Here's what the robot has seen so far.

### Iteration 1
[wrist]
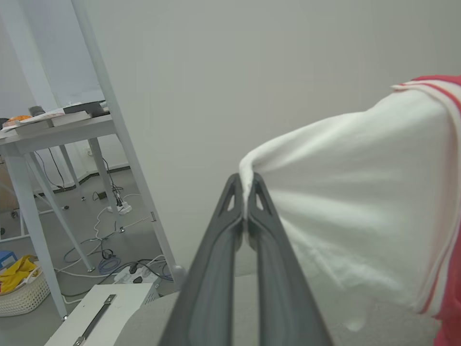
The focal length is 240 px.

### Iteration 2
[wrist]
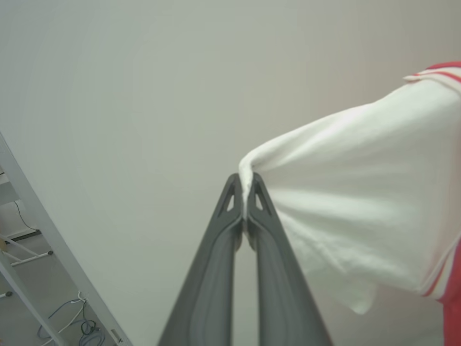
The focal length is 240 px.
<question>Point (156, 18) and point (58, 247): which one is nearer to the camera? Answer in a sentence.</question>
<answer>Point (156, 18) is closer to the camera.</answer>
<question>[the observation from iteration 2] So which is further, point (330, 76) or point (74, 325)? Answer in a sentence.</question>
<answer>Point (74, 325) lies farther out.</answer>
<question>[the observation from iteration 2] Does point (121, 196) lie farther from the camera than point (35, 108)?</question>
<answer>yep</answer>
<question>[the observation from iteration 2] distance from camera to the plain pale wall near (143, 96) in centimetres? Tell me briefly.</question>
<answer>About 25.1 cm from the camera.</answer>
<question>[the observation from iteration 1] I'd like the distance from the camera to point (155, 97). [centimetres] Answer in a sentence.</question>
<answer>The camera is 58.2 cm from point (155, 97).</answer>
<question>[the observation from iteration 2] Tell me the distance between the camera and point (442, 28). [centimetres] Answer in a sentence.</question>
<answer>It's about 23.8 cm away.</answer>
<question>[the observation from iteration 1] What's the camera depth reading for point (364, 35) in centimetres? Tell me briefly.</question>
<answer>52.4 cm.</answer>
